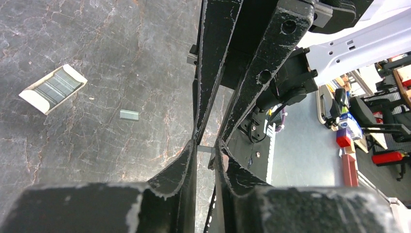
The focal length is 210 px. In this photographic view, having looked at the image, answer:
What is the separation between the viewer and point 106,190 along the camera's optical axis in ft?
0.109

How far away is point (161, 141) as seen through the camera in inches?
12.33

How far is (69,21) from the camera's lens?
0.289m

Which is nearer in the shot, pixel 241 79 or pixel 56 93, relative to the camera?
pixel 241 79

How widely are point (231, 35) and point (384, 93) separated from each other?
419.8cm

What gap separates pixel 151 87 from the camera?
0.335 meters

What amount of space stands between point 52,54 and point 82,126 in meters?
0.100

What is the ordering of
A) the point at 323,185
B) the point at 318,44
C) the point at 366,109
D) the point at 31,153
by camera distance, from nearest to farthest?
the point at 31,153 < the point at 318,44 < the point at 323,185 < the point at 366,109

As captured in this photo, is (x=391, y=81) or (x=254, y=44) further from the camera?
(x=391, y=81)

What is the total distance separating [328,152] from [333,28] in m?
0.618

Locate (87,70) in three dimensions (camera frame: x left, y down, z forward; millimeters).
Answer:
(164, -62, 280)

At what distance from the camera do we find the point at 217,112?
1.333ft

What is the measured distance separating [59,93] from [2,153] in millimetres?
79

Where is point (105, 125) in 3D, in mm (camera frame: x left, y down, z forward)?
(135, 10, 272)

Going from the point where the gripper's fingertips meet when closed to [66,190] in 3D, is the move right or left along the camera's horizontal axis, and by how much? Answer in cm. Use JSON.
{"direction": "left", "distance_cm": 2.1}

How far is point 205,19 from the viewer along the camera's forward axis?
122 mm

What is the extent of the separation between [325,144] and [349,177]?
0.421 feet

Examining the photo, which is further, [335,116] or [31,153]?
[335,116]

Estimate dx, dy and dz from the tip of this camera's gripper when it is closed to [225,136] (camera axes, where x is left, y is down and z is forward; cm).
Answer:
(-1.4, -0.5, 0.0)

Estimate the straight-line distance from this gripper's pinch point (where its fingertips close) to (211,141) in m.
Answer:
0.225

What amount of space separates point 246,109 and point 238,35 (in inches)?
1.89

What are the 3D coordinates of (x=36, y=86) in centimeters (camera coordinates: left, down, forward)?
(19.2, -3.5, 23.1)

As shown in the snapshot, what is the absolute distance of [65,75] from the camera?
24.8cm

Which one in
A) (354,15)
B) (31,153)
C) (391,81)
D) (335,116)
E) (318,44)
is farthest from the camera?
(391,81)

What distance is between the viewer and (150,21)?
380mm

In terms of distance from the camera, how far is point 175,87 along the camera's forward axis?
1.196 ft

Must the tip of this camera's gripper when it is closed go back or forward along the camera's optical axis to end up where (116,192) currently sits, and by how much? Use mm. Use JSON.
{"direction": "back", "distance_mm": 116}
